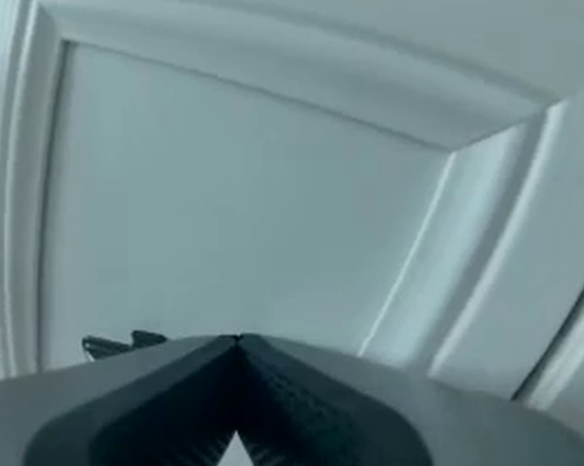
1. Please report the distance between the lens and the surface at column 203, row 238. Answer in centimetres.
9.2 centimetres.
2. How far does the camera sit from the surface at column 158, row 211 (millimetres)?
103 millimetres.
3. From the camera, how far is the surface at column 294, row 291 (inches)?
3.6 inches.
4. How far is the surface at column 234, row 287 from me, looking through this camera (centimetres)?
9.5 centimetres.
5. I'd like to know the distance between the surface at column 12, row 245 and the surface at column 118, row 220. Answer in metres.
0.052 metres.
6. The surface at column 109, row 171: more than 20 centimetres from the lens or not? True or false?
False.
